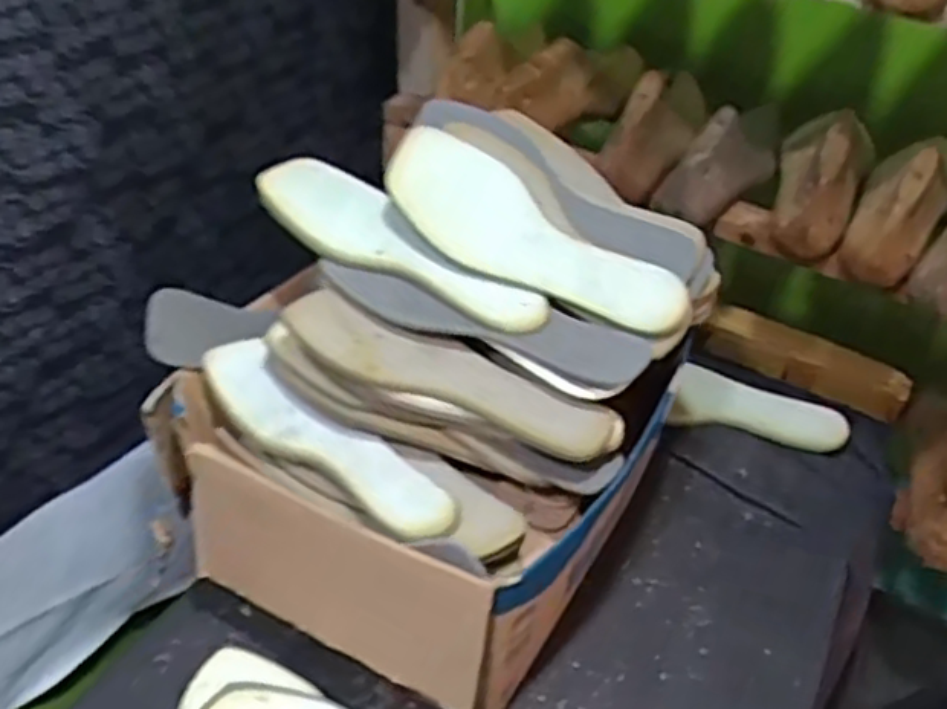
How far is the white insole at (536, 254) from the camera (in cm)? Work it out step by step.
Edge pixels: (394, 152), (671, 334)
Actual size: about 24.4 cm
Apparent size = sqrt((671 - 394)^2 + (334 - 152)^2) = 331 px
Focal length: about 940 px
Distance = focal length * actual size / apparent size = 940 * 24.4 / 331 = 69.3 cm
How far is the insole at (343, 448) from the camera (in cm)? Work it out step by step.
Edge pixels: (209, 350), (434, 537)
Actual size: about 21.2 cm
Apparent size = sqrt((434 - 209)^2 + (537 - 350)^2) = 293 px
Distance = focal length * actual size / apparent size = 940 * 21.2 / 293 = 68.0 cm
